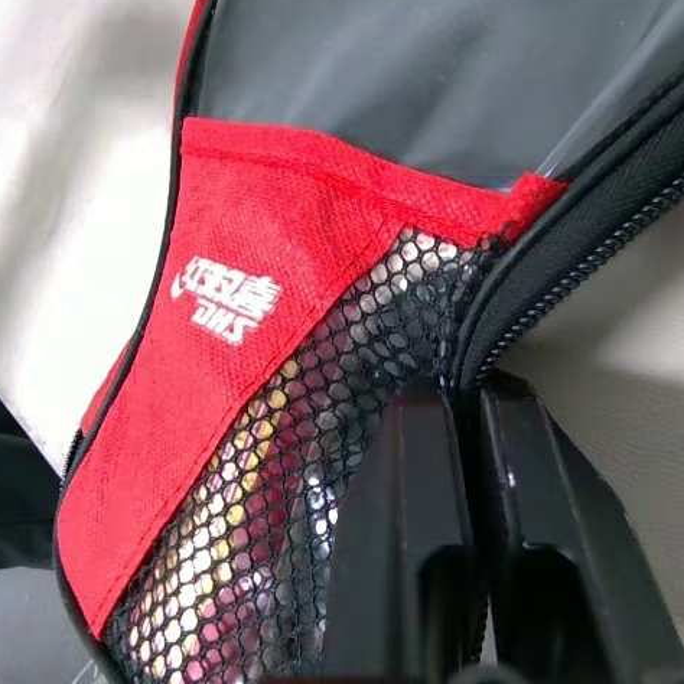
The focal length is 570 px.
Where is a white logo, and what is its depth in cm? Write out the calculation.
Position in the image: (235, 300)
Endpoints: (204, 326), (237, 270)
Apparent size = √((237 - 204)² + (326 - 270)²) = 65 px
Real size ≈ 1.4 cm
Depth = focal length · real size / apparent size = 570 · 1.4 / 65 = 12.3 cm
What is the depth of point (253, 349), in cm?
11.2
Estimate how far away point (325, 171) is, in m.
0.111
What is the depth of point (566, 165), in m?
0.079
